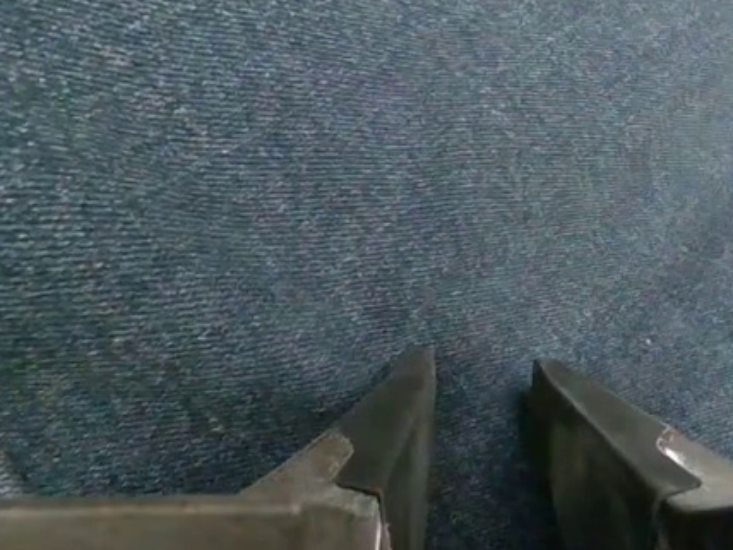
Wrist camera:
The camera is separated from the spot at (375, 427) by 7.4 cm.
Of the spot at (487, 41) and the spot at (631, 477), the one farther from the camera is the spot at (487, 41).
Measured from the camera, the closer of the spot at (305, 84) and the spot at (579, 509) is the spot at (579, 509).
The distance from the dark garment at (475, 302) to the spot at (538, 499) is 4.0 cm.
